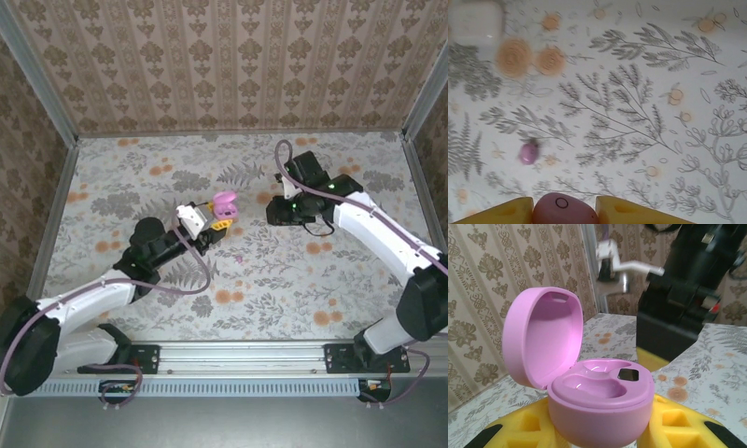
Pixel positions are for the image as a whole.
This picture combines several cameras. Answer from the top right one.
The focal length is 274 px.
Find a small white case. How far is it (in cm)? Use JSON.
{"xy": [479, 20], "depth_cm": 27.2}
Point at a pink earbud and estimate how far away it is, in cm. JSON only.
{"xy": [564, 220], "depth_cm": 8.3}
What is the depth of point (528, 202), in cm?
8.5
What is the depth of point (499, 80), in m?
0.29
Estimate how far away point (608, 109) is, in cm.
24.9
